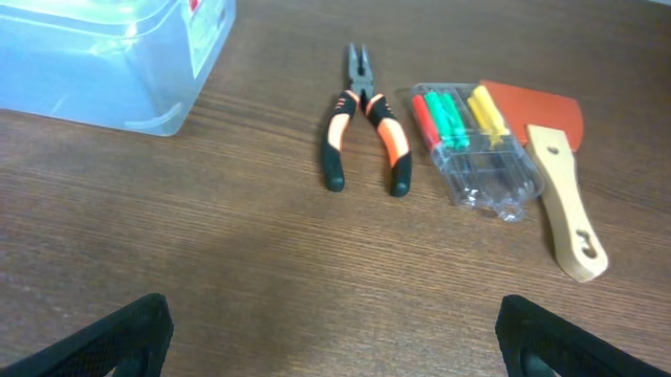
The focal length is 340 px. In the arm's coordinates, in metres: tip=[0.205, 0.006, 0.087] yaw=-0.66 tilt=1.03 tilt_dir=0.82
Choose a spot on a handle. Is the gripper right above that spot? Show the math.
Handle: pixel (581, 256)
Spot straight below the gripper: (301, 359)
Error right in the image: about 0.176 m
Error up in the image: about 0.064 m
Image right, in the arm's axes = (cos(yaw), sin(yaw)) = (cos(-0.66), sin(-0.66)) = (0.790, -0.613)
Image up, in the arm's axes = (-sin(yaw), cos(yaw)) = (0.613, 0.790)
Move = error right * image right + error up * image up = 0.176 * (0.790, -0.613) + 0.064 * (0.613, 0.790) = (0.178, -0.057) m
Goal = tip + move = (0.205, 0.006) + (0.178, -0.057) = (0.383, -0.051) m
Distance to move = sqrt(0.178^2 + (-0.057)^2) = 0.187 m
Lined up (within 0.02 m)? 0.187 >= 0.02, so no
